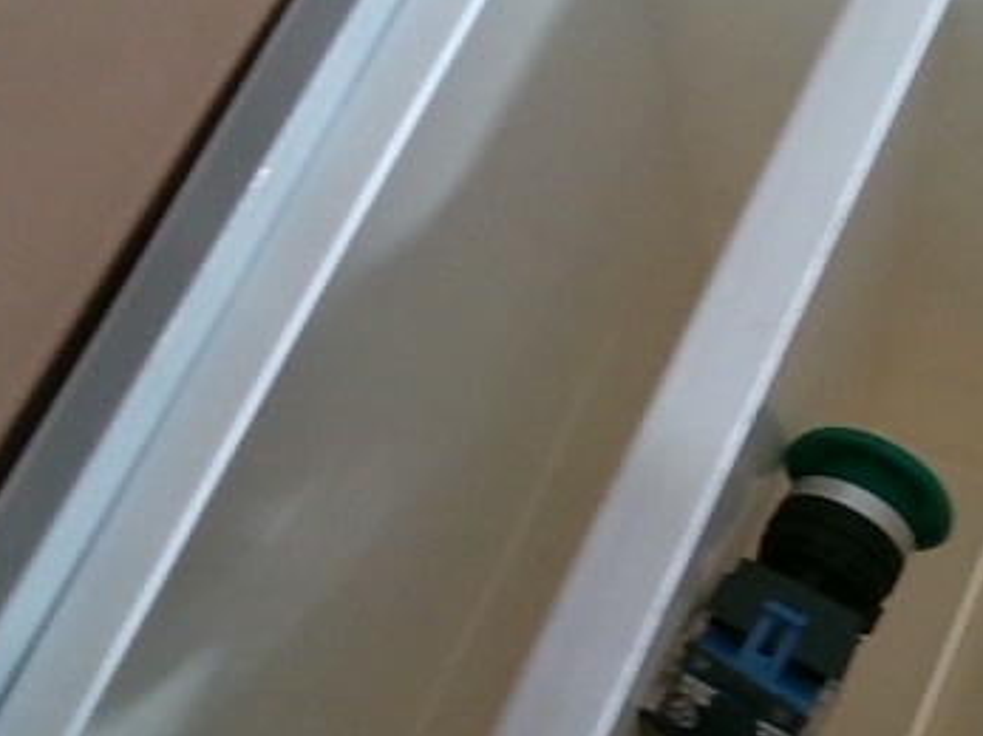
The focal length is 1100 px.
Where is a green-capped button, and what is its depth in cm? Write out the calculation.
Pixel: (842, 454)
Endpoints: (801, 438), (950, 519)
Size in pixels = √((950 - 801)² + (519 - 438)²) = 170 px
Actual size ≈ 3.5 cm
Distance = focal length × actual size / size in pixels = 1100 × 3.5 / 170 = 22.6 cm
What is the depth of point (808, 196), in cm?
15.4
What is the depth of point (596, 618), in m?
0.139
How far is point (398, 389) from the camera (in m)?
0.215
